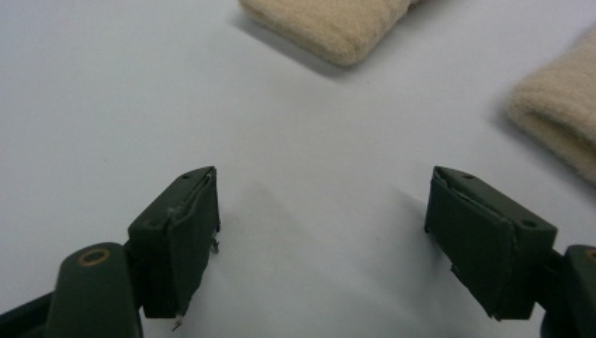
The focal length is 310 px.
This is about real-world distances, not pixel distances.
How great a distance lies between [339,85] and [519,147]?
0.256ft

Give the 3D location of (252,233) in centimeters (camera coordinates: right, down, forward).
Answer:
(-1.5, 2.2, 10.5)

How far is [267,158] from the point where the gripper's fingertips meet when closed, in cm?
2.4

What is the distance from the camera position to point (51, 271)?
99 millimetres

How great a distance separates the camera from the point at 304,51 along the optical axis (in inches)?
5.81

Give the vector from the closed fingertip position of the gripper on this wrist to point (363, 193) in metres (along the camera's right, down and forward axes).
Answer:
(0.015, 0.003, 0.000)

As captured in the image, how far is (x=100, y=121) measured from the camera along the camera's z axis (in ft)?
0.421

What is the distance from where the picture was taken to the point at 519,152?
121 millimetres

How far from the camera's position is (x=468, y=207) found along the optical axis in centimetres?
7.2

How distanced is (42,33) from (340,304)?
19.5 centimetres

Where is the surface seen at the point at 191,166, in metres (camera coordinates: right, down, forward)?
(-0.041, -0.001, 0.117)

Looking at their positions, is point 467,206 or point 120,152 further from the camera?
point 120,152

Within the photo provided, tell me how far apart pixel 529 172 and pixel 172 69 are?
0.518 feet

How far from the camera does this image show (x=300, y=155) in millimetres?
120

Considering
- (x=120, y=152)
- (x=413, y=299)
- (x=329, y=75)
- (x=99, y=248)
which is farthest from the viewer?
(x=329, y=75)

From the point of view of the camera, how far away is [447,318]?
0.092 m

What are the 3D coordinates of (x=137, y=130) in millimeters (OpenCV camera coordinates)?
(-66, -16, 126)

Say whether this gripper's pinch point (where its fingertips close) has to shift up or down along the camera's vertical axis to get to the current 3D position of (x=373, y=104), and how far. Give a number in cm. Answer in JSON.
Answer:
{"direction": "up", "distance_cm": 3.4}

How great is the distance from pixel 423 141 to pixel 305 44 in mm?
68

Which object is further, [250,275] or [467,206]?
[250,275]

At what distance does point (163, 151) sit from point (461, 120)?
12.3 cm

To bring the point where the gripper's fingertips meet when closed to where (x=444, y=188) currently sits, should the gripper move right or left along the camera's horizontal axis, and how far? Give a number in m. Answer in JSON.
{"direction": "right", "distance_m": 0.030}

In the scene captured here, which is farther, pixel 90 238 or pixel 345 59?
pixel 345 59

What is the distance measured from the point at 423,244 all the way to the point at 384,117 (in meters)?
0.054

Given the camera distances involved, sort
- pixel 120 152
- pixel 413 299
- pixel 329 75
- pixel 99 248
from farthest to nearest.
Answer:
pixel 329 75 → pixel 120 152 → pixel 413 299 → pixel 99 248

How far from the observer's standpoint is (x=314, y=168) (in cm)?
11.7

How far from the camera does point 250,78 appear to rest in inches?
5.50
